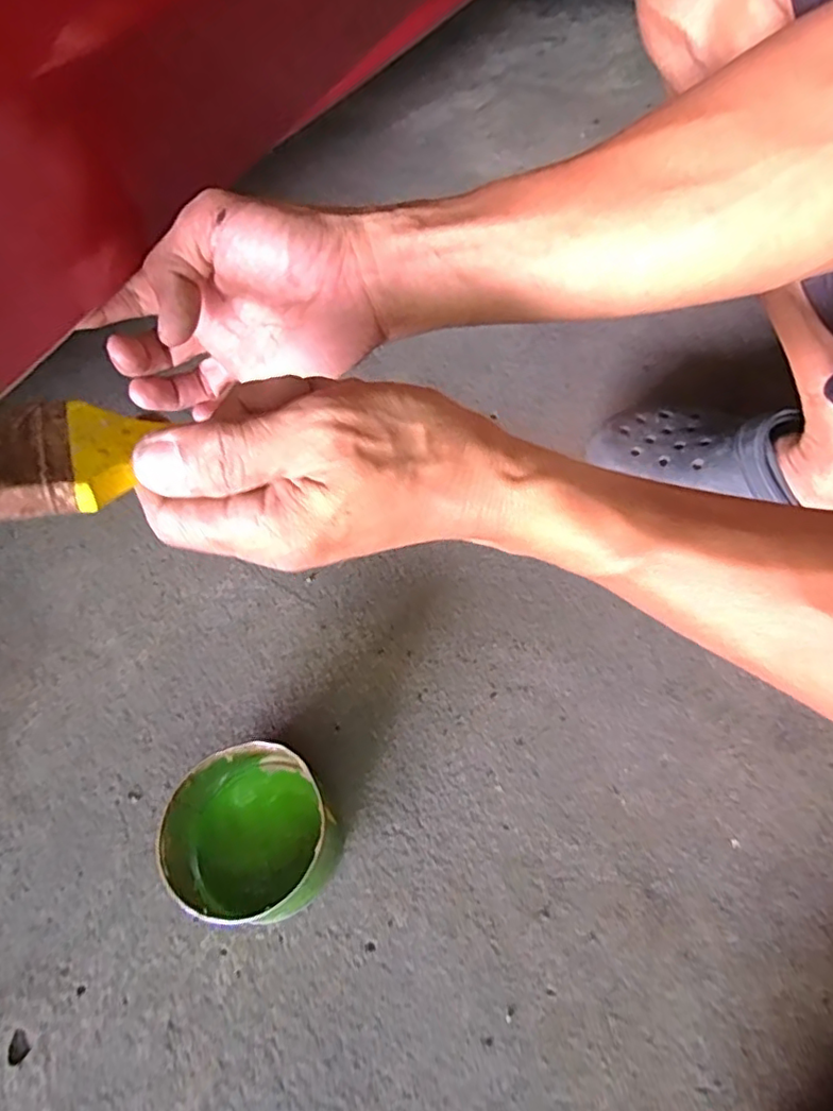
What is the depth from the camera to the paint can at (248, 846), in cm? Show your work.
Opposite edges: (252, 741), (252, 925)
True size parallel to the image plane ≈ 12.0 cm
Size in the image = 925 − 741 = 184 px
Focal length ≈ 630 px
Distance from the camera = focal length × true size ÷ size in the image = 630 × 12.0 ÷ 184 = 41.1 cm
